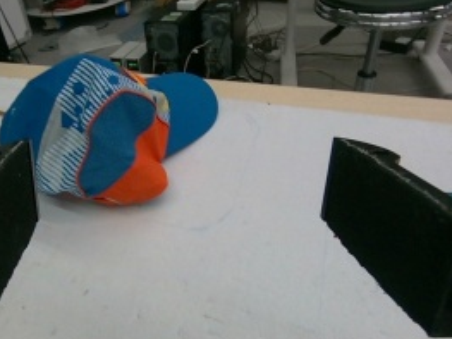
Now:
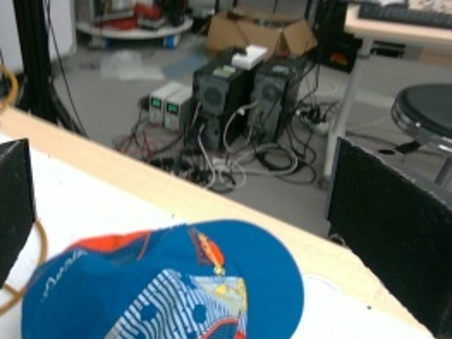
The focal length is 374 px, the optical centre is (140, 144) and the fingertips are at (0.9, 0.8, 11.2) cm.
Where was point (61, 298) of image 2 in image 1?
[21, 105]
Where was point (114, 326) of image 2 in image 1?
[55, 101]
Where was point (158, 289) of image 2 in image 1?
[82, 71]
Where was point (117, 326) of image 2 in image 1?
[58, 100]
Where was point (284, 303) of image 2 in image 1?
[201, 110]
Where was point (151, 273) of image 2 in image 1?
[74, 62]
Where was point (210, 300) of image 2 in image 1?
[122, 76]
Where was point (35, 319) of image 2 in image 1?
[8, 124]
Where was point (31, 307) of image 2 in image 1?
[7, 119]
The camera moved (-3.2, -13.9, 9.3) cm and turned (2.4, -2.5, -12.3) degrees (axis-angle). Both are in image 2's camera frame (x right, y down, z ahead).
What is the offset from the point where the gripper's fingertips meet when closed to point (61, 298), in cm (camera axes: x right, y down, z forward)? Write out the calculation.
Match in image 1: (21, 105)
Lens distortion: small
With the camera's turn undone = (21, 105) rotated by (-2.4, 2.5, 12.3) degrees = (48, 99)
Parallax in y = 99 - 298 = -199 px
Pixels from centre = 99 - 144 = -45 px
Depth = (focal length * move down - pixels from centre * move ahead) / parallax = (374 * (-13.9) - (-45) * 9.3) / (-199) = (-5198.6 - (-418.5)) / (-199) = -4780.1 / (-199) = 24.0 cm
Right of the camera = (x - centre x) * depth / focal length = (61 - 140) * 24.0 / 374 = -5.1 cm
Down from the camera = (y - centre y) * depth / focal length = (298 - 144) * 24.0 / 374 = 9.9 cm
From the fingertips = (right, down, depth) - fingertips = (-5.1, 9.9, 24.0) - (0.9, 0.8, 11.2) = (-6.0, 9.1, 12.8) cm
Between the fingers? no
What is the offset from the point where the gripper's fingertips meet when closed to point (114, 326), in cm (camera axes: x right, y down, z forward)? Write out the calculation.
Match in image 1: (55, 101)
Lens distortion: small
With the camera's turn undone = (55, 101) rotated by (-2.4, 2.5, 12.3) degrees = (82, 102)
Parallax in y = 102 - 326 = -224 px
Pixels from centre = 102 - 144 = -42 px
Depth = (focal length * move down - pixels from centre * move ahead) / parallax = (374 * (-13.9) - (-42) * 9.3) / (-224) = (-5198.6 - (-390.6)) / (-224) = -4808 / (-224) = 21.5 cm
Right of the camera = (x - centre x) * depth / focal length = (114 - 140) * 21.5 / 374 = -1.5 cm
Down from the camera = (y - centre y) * depth / focal length = (326 - 144) * 21.5 / 374 = 10.5 cm
From the fingertips = (right, down, depth) - fingertips = (-1.5, 10.5, 21.5) - (0.9, 0.8, 11.2) = (-2.4, 9.7, 10.3) cm
Between the fingers? no
